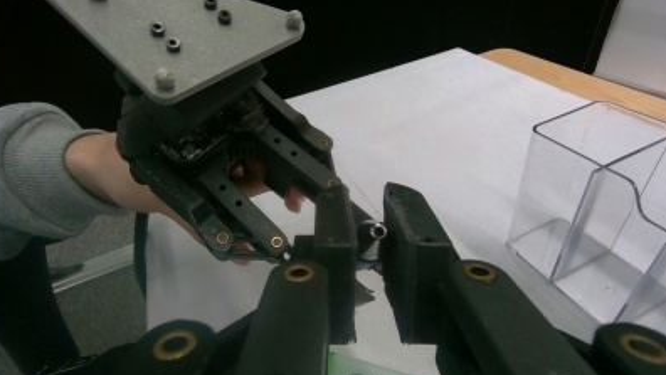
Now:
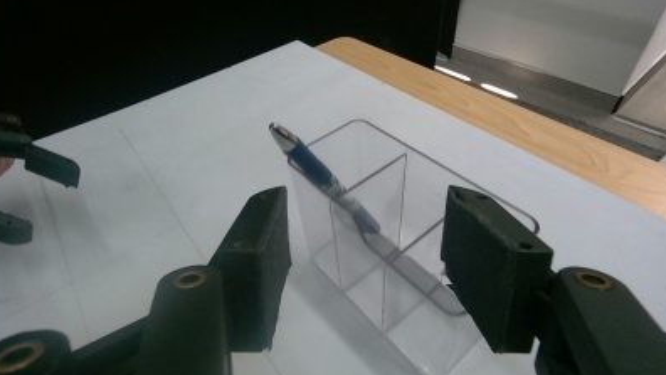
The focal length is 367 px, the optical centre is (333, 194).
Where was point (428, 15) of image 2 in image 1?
[575, 40]
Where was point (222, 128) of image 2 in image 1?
[394, 119]
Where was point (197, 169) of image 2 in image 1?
[374, 151]
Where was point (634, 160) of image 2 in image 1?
out of view
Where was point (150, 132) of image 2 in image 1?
[325, 116]
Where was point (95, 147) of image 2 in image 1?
hidden
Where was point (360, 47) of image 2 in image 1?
[524, 59]
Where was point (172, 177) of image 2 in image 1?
[350, 156]
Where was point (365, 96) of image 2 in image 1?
[543, 102]
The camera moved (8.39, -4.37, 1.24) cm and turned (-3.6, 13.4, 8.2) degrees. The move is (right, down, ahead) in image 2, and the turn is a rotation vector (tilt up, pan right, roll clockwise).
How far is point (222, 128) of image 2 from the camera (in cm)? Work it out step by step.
Same point in image 1: (394, 119)
Lens distortion: small
Without the rotation = (394, 119) rotated by (3.6, -13.4, -8.2) degrees = (295, 93)
Disparity in x = 295 - 222 = 73 px
Pixels from centre = 295 - 333 = -38 px
Depth = (focal length * move right - pixels from centre * move ahead) / disparity = (367 * 8.39 - (-38) * 1.24) / 73 = (3079.13 - (-47.12)) / 73 = 3126.25 / 73 = 42.8 cm
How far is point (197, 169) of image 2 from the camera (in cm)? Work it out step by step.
Same point in image 1: (374, 151)
Lens distortion: small
Without the rotation = (374, 151) rotated by (3.6, -13.4, -8.2) degrees = (280, 128)
Disparity in x = 280 - 197 = 83 px
Pixels from centre = 280 - 333 = -53 px
Depth = (focal length * move right - pixels from centre * move ahead) / disparity = (367 * 8.39 - (-53) * 1.24) / 83 = (3079.13 - (-65.72)) / 83 = 3144.85 / 83 = 37.9 cm
